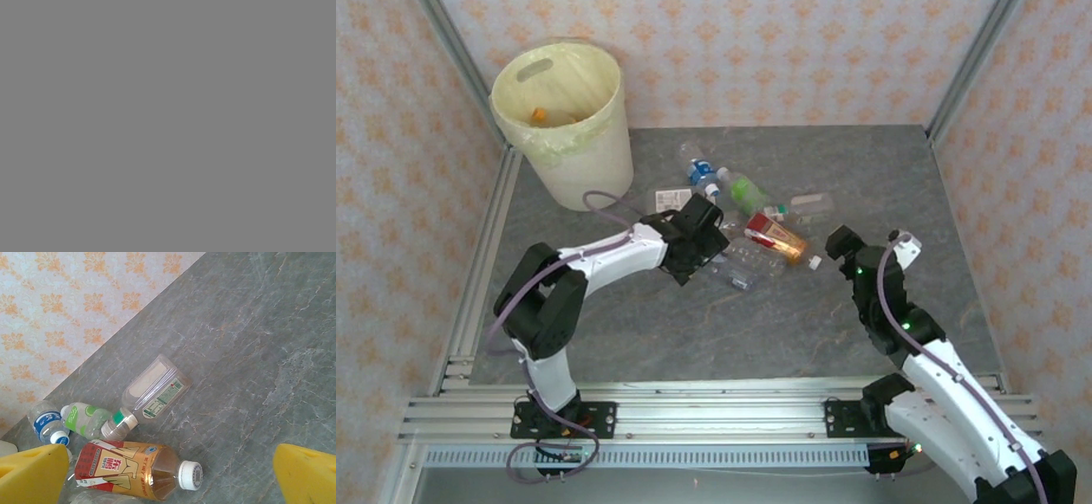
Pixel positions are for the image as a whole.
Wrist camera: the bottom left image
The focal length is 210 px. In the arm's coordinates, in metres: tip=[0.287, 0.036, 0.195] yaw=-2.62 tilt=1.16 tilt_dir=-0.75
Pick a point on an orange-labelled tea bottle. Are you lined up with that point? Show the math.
Orange-labelled tea bottle: at (131, 469)
Where the gripper would land if it went straight down: (266, 491)
Error right in the picture ≈ -0.131 m
Error up in the picture ≈ 0.025 m
Picture right, in the arm's axes = (cos(yaw), sin(yaw)) = (cos(-2.62), sin(-2.62)) = (-0.867, -0.498)
Picture up, in the arm's axes = (-sin(yaw), cos(yaw)) = (0.498, -0.867)
Move = error right × picture right + error up × picture up = -0.131 × (-0.867, -0.498) + 0.025 × (0.498, -0.867) = (0.126, 0.044) m
New position = tip + move = (0.287, 0.036) + (0.126, 0.044) = (0.413, 0.080) m
Length of the move = √(0.126² + 0.044²) = 0.133 m
Lined up (within 0.02 m)? 0.133 ≥ 0.02, so no
